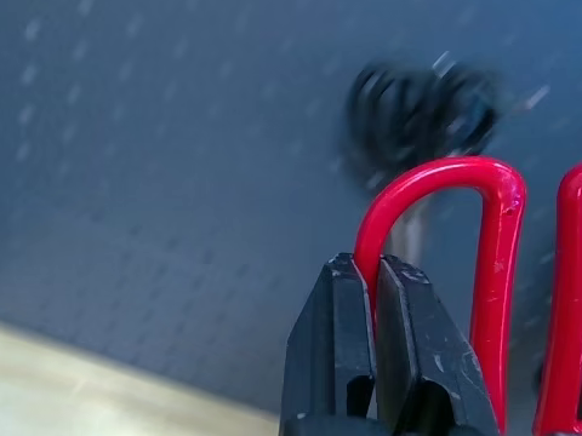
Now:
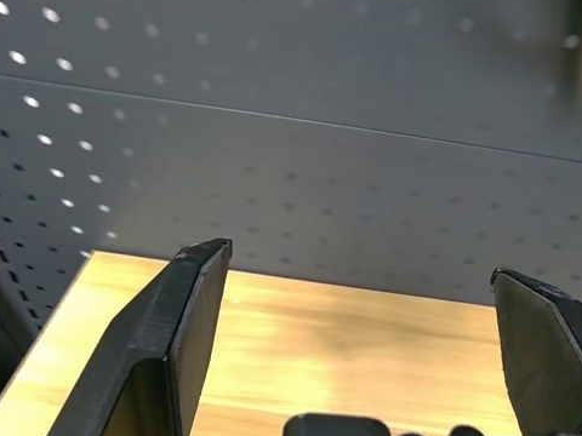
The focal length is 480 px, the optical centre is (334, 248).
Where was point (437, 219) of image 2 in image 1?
[276, 365]
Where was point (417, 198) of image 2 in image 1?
[264, 347]
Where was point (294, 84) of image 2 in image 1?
[186, 250]
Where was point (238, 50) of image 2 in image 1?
[150, 219]
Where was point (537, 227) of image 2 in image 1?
hidden
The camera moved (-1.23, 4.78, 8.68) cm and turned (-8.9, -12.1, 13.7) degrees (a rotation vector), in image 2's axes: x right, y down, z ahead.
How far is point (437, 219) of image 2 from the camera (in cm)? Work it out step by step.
Same point in image 1: (276, 365)
Lens distortion: small
With the camera's turn undone = (276, 365) rotated by (8.9, 12.1, -13.7) degrees = (397, 287)
Parallax in y = 287 - 219 = 68 px
Pixels from centre = 287 - 248 = 39 px
Depth = (focal length · move down - pixels from centre · move ahead) / parallax = (480 · 4.78 - 39 · 8.68) / 68 = (2294.4 - 338.52) / 68 = 1955.88 / 68 = 28.8 cm
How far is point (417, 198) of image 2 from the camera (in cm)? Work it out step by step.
Same point in image 1: (264, 347)
Lens distortion: small
With the camera's turn undone = (264, 347) rotated by (8.9, 12.1, -13.7) degrees = (382, 273)
Parallax in y = 273 - 198 = 75 px
Pixels from centre = 273 - 248 = 25 px
Depth = (focal length · move down - pixels from centre · move ahead) / parallax = (480 · 4.78 - 25 · 8.68) / 75 = (2294.4 - 217) / 75 = 2077.4 / 75 = 27.7 cm
